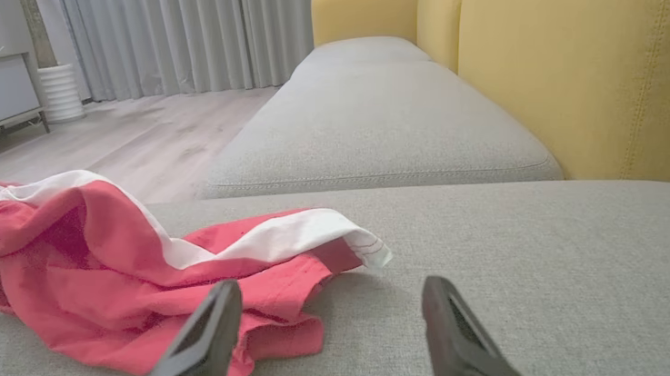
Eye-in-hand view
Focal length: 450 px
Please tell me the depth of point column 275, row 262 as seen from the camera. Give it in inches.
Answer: 10.4 in
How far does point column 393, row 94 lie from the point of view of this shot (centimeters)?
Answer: 99.2 cm
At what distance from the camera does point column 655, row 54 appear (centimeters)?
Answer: 53.3 cm
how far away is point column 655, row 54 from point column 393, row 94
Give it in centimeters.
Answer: 52.1 cm
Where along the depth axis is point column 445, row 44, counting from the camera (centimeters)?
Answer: 173.0 cm
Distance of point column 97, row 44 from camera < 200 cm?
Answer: No
